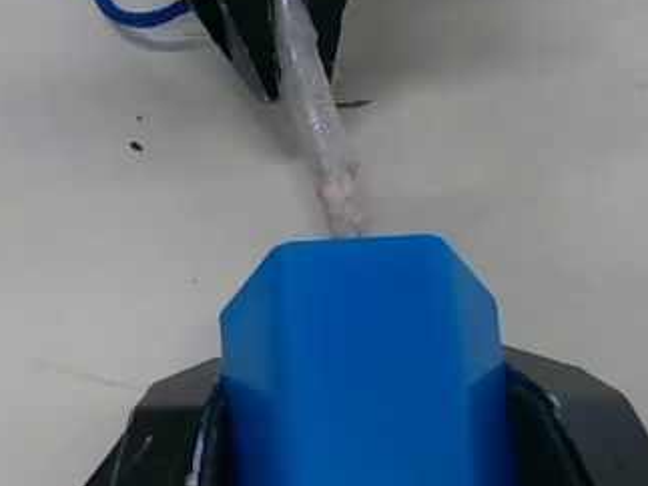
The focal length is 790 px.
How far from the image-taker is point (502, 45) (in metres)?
0.14

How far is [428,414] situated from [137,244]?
0.187 feet

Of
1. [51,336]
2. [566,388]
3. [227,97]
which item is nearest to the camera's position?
[566,388]

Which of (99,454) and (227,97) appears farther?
(227,97)

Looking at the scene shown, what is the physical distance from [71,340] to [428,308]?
52mm

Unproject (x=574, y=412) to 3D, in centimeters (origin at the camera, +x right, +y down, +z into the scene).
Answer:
(2.4, 1.6, 7.4)

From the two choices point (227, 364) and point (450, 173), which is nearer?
point (227, 364)

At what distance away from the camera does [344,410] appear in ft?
0.23

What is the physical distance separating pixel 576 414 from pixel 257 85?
0.06m

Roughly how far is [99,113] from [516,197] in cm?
6.7

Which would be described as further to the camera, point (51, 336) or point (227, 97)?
point (227, 97)

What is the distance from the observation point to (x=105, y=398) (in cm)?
9.9

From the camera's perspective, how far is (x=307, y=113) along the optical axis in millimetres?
109

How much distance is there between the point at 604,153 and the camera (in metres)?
0.12

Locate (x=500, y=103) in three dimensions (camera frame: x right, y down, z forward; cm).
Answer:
(2.8, -2.2, 12.8)

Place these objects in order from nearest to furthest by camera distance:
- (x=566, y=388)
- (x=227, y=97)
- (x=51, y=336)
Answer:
(x=566, y=388)
(x=51, y=336)
(x=227, y=97)

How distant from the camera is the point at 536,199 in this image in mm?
117

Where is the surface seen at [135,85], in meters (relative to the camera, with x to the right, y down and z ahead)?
(-0.031, -0.026, 0.131)

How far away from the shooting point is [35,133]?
0.410ft

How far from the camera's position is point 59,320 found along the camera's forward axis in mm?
106

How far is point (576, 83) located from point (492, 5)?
22 millimetres

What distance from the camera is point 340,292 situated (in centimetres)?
7.7

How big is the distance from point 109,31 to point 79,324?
2.29 inches
